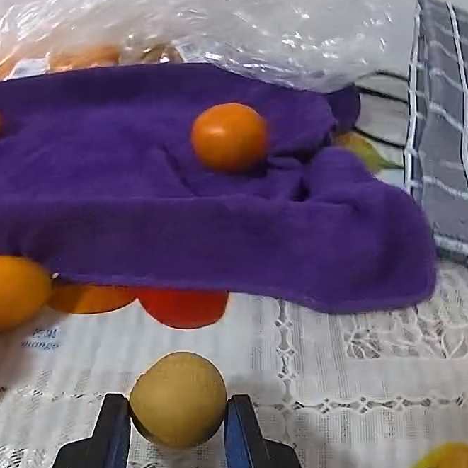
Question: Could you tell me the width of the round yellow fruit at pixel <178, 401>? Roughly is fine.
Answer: I'd put it at 3 cm.

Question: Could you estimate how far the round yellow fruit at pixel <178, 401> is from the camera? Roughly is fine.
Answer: Around 11 cm.

